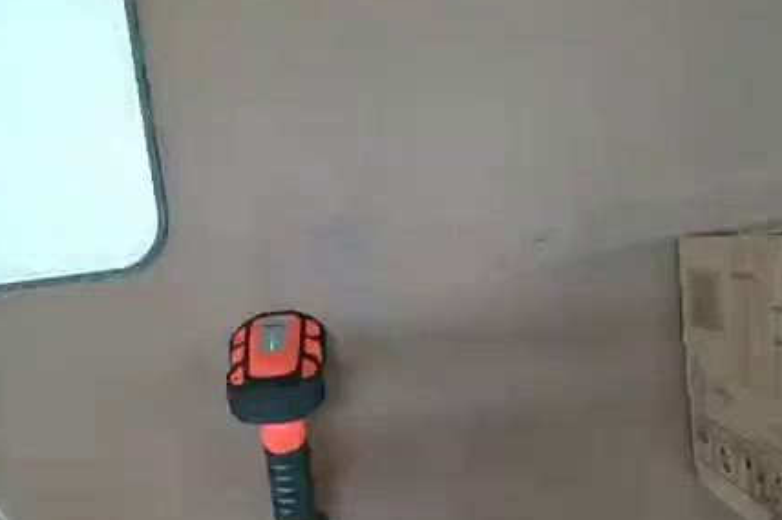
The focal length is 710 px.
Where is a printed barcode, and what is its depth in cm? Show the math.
Location: (706, 309)
Opposite edges: (703, 270), (706, 328)
Apparent size = √((706 − 703)² + (328 − 270)²) = 58 px
Actual size ≈ 4.2 cm
Depth = focal length × actual size / apparent size = 710 × 4.2 / 58 = 51.4 cm
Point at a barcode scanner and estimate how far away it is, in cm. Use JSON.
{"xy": [278, 349], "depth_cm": 50.9}
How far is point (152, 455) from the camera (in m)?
0.58
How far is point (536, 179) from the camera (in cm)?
54.1
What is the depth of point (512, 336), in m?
0.56
